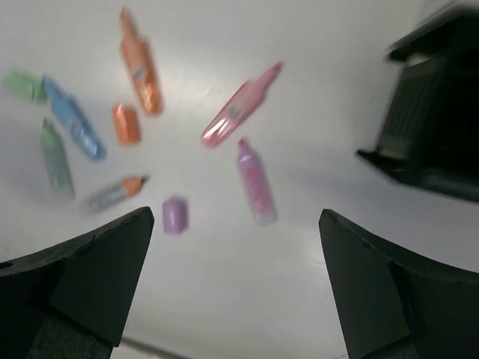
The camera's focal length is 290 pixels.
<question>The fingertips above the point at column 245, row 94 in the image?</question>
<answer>No</answer>
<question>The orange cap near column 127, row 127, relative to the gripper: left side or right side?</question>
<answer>Left</answer>
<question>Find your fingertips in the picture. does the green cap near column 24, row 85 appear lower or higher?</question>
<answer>Higher</answer>
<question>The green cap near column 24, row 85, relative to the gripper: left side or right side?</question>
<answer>Left</answer>
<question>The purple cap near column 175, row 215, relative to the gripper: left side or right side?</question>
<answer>Left</answer>
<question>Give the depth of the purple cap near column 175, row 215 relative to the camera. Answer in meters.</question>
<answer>0.357 m</answer>
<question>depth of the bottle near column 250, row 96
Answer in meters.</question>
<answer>0.315 m</answer>
